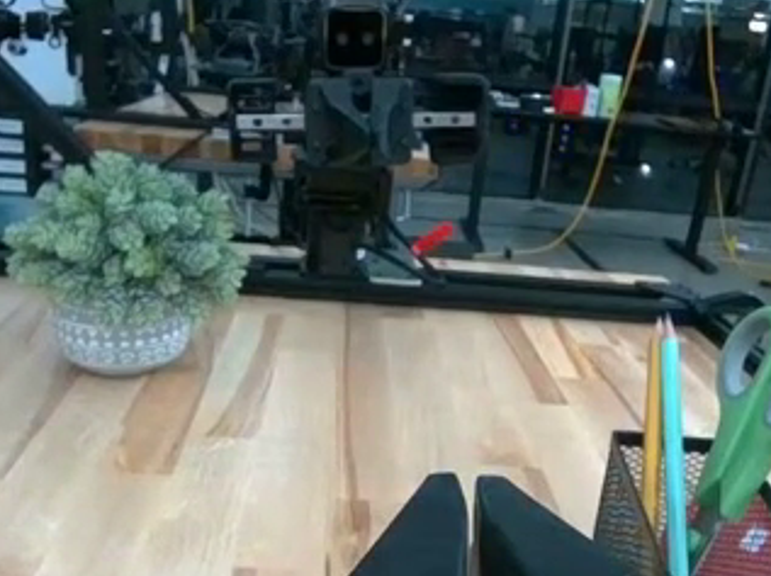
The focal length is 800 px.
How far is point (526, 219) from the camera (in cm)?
470.1
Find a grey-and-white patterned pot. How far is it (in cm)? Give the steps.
Location: (117, 351)
Endpoints: (57, 337), (183, 350)
Span in the image = √((183 − 57)² + (350 − 337)²) = 127 px
Physical span ≈ 8.2 cm
Distance from the camera = focal length × physical span ÷ span in the image = 800 × 8.2 ÷ 127 = 51.7 cm
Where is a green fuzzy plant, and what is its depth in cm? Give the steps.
Location: (125, 251)
Endpoints: (39, 211), (240, 284)
Span in the image = √((240 − 39)² + (284 − 211)²) = 214 px
Physical span ≈ 13.5 cm
Distance from the camera = focal length × physical span ÷ span in the image = 800 × 13.5 ÷ 214 = 50.5 cm
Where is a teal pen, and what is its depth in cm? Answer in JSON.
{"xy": [674, 511], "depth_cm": 29.5}
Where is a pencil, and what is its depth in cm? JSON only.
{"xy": [653, 416], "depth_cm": 32.0}
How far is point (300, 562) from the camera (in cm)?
38.6
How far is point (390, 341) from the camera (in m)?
0.674
